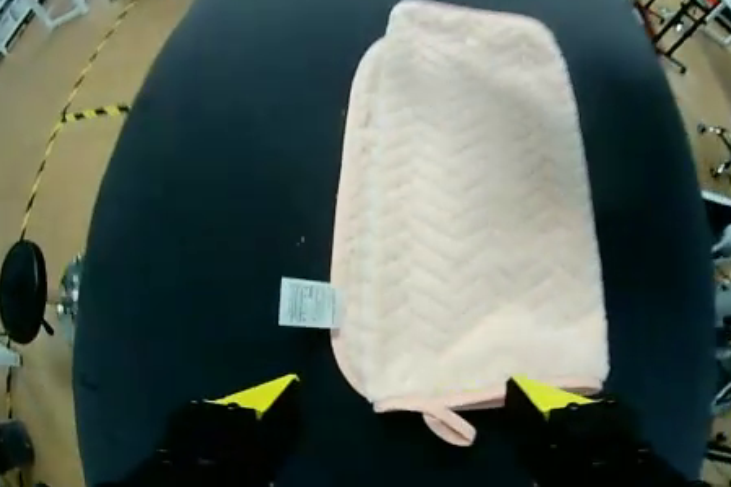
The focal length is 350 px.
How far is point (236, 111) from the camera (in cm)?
25.9
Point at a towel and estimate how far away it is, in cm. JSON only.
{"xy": [466, 204], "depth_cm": 24.3}
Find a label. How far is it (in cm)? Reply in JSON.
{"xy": [305, 305], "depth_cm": 21.9}
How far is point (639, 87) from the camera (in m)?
0.33
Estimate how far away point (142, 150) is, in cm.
24.2
